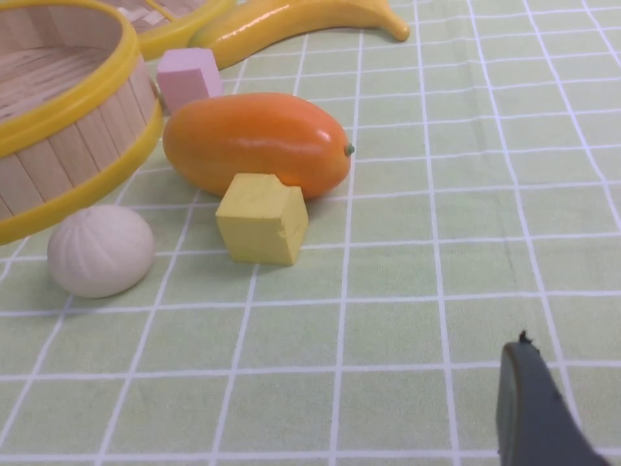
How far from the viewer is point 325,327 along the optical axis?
299 millimetres

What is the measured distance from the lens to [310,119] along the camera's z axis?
338 mm

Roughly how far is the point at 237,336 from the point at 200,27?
1.205 feet

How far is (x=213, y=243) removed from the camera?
1.184ft

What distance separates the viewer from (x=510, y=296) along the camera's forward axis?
0.293 meters

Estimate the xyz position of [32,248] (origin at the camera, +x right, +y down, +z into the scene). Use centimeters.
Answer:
(-17.4, 1.0, 38.6)

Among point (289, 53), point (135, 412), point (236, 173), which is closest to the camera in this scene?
point (135, 412)

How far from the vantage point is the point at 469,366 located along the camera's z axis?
0.268m

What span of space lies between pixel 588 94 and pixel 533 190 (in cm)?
11.8

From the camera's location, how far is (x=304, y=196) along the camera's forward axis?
349mm

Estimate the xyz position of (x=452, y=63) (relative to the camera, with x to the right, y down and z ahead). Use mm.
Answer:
(115, -138, 473)

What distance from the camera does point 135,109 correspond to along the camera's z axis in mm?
420

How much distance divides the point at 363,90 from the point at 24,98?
251 mm

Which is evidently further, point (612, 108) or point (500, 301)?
point (612, 108)

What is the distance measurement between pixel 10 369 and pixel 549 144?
342mm

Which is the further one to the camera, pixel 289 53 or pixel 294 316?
pixel 289 53

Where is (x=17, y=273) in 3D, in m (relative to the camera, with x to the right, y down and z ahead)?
(-0.176, 0.025, 0.369)

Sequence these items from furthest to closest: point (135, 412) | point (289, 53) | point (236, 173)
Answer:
1. point (289, 53)
2. point (236, 173)
3. point (135, 412)

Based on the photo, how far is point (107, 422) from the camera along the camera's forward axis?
281 mm

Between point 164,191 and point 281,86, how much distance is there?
0.473 feet

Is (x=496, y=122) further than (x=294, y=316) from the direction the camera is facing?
Yes

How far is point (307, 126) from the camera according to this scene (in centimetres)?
33.5

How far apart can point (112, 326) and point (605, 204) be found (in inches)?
11.20
